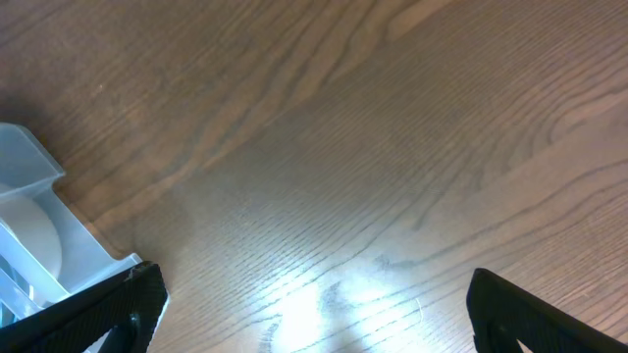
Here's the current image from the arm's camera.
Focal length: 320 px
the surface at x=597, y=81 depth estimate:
318 millimetres
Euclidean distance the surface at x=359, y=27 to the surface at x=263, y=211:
203 millimetres
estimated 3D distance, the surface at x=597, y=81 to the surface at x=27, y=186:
552 millimetres
